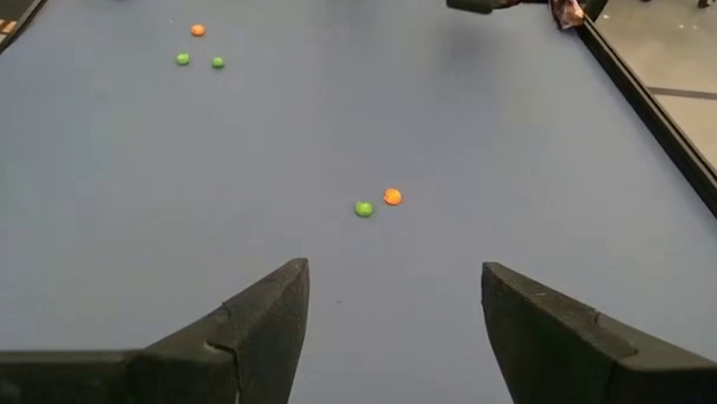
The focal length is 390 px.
**Need depth of pixel (x=264, y=294) from the camera.
1. 157 mm 2. 79 mm**
2

**Given pixel (x=236, y=206) and pixel (x=210, y=37), return the one farther from the camera.
1. pixel (x=236, y=206) 2. pixel (x=210, y=37)**
2

**What's the depth of pixel (x=216, y=115) in this frame?
1. 58 mm 2. 378 mm 3. 203 mm 4. 109 mm**
2

**Does pixel (x=386, y=127) sit beyond the 300 mm mark from the camera?
1. No 2. Yes**
2

**Checking: how far is pixel (x=264, y=294) from pixel (x=677, y=48)?
1. 8778 mm 2. 5475 mm 3. 2129 mm 4. 3414 mm**
4

**Let me know the depth of pixel (x=659, y=19).
1. 2758 mm 2. 1271 mm**
1

**Give the depth of pixel (x=677, y=48) relative to the camera.
1. 4487 mm 2. 2527 mm 3. 7969 mm 4. 14152 mm**
2

**How far is it from pixel (x=236, y=206) over to pixel (x=216, y=115)?
1. 240 mm 2. 112 mm**
2

